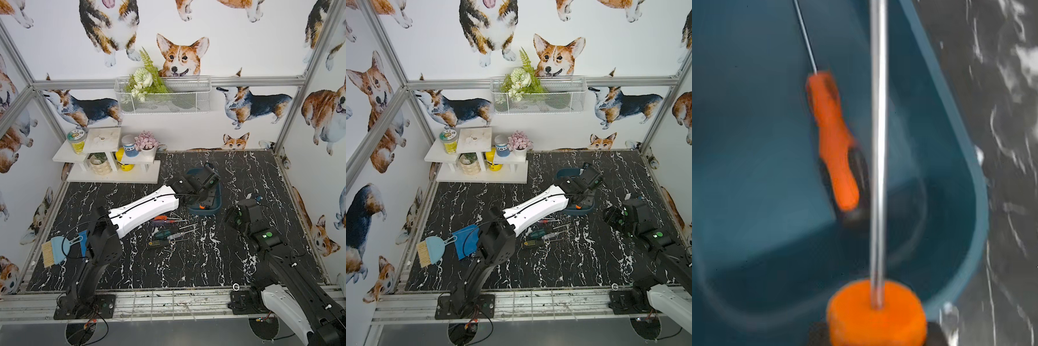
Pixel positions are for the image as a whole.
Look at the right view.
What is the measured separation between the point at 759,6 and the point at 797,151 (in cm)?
8.9

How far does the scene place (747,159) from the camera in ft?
0.829

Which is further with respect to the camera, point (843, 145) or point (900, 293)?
point (843, 145)

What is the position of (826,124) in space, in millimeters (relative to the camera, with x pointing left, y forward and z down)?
(22, 247, -27)

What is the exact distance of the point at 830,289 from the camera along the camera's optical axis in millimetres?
251

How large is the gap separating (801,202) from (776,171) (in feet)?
0.072

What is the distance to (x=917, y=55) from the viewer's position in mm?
205

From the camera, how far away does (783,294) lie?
0.250 meters

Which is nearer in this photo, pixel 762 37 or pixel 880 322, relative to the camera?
pixel 880 322

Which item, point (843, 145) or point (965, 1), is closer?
point (843, 145)

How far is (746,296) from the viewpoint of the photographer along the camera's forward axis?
0.250 metres

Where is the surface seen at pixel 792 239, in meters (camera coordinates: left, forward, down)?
(0.041, 0.252, 0.033)

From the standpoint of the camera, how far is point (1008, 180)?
0.869 ft

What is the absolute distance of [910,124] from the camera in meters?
0.250

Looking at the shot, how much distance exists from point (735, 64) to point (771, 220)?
0.089m

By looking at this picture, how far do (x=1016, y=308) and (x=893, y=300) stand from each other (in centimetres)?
19.6

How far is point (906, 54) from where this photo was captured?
21.7cm
